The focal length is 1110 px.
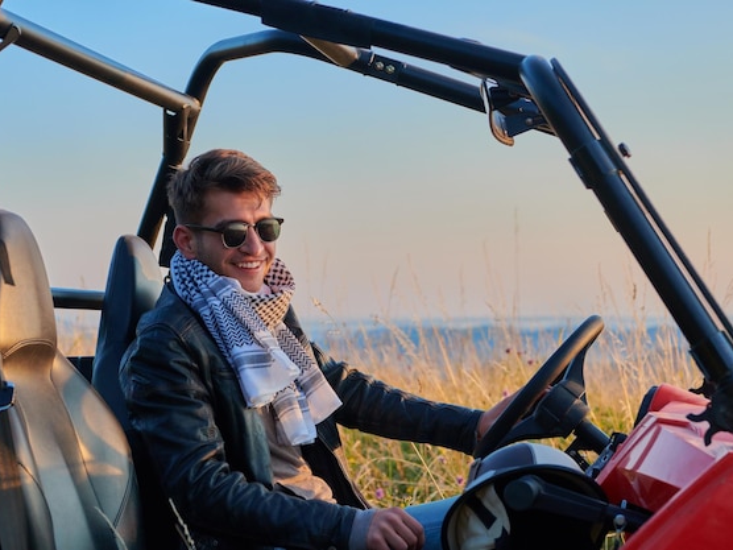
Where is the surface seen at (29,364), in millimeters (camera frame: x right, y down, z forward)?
(-739, 197, 2438)

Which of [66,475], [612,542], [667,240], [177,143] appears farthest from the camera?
[612,542]

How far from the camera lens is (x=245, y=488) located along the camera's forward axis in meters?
2.46

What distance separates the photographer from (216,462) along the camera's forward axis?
248 centimetres

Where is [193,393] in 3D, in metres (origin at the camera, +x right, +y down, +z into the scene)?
(-0.40, 0.27, 2.56)

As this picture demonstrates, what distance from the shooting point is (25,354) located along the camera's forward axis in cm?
242

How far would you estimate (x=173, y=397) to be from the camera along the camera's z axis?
2.53m

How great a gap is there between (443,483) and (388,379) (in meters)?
1.39

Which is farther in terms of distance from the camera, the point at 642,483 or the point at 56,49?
the point at 56,49

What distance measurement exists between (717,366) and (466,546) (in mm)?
642

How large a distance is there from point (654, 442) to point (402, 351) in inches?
161

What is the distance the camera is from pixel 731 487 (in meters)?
1.72

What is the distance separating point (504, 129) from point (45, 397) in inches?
44.9

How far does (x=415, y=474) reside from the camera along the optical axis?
5423mm

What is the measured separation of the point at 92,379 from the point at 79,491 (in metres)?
0.60

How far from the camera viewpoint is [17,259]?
8.04ft

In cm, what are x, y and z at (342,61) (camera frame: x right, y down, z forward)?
(-6, -50, 261)

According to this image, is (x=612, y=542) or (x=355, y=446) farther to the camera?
(x=355, y=446)

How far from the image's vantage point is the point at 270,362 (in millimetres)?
2714

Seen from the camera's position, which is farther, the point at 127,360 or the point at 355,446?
the point at 355,446

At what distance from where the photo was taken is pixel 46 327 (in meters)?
2.47

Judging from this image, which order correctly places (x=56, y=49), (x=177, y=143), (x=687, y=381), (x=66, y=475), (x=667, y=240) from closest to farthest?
1. (x=667, y=240)
2. (x=66, y=475)
3. (x=56, y=49)
4. (x=177, y=143)
5. (x=687, y=381)

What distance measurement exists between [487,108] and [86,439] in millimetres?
1112
